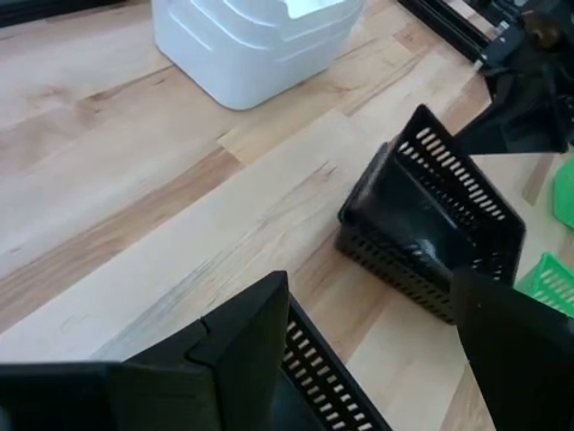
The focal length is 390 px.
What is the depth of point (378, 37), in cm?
57.5
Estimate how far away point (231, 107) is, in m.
0.380
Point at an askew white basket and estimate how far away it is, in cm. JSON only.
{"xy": [249, 49], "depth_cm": 32.2}
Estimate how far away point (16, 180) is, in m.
0.271
